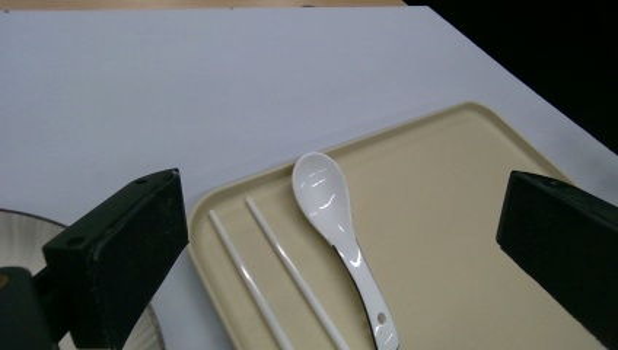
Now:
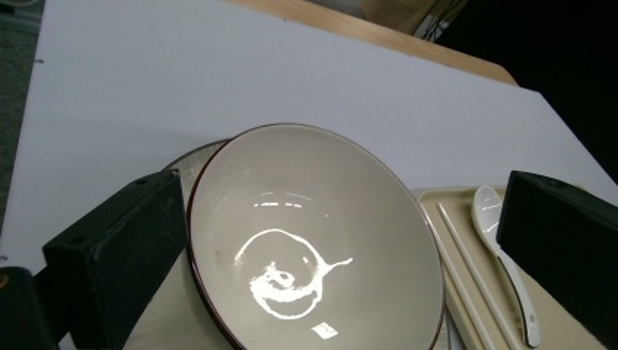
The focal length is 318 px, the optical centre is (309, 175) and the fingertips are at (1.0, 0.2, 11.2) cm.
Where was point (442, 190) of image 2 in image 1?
[249, 178]
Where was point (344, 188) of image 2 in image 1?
out of view
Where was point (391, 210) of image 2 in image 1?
out of view
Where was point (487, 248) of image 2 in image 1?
[322, 237]
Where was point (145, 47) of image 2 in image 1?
out of view
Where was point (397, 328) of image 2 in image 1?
out of view
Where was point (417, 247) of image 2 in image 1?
out of view
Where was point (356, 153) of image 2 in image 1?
out of view
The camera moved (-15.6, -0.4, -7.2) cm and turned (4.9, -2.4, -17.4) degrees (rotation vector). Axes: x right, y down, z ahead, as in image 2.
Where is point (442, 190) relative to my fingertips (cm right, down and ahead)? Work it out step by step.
Same point in image 1: (249, 178)
Lens distortion: small
With the camera's turn undone = (249, 178) rotated by (-4.9, 2.4, 17.4) degrees = (260, 189)
Parallax in x = 260 - 442 = -182 px
Pixels from centre = 260 - 309 = -49 px
Depth = (focal length * move right - pixels from centre * move ahead) / parallax = (318 * (-15.6) - (-49) * (-7.2)) / (-182) = (-4960.8 - 352.8) / (-182) = -5313.6 / (-182) = 29.2 cm
Right of the camera = (x - centre x) * depth / focal length = (442 - 309) * 29.2 / 318 = 12.2 cm
Down from the camera = (y - centre y) * depth / focal length = (190 - 175) * 29.2 / 318 = 1.4 cm
From the fingertips = (right, down, depth) - fingertips = (12.2, 1.4, 29.2) - (1.0, 0.2, 11.2) = (11.2, 1.2, 18.0) cm
Between the fingers? no
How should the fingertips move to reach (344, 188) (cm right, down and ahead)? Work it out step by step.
Same point in image 1: out of view, so can't triangulate
Depth by eye ≈ 17.9 cm
Right of the camera = (x - centre x) * depth / focal length = (344 - 309) * 17.9 / 318 = 2.0 cm
Down from the camera = (y - centre y) * depth / focal length = (188 - 175) * 17.9 / 318 = 0.7 cm
From the fingertips = (right, down, depth) - fingertips = (2.0, 0.7, 17.9) - (1.0, 0.2, 11.2) = (1.0, 0.5, 6.7) cm
Between the fingers? no
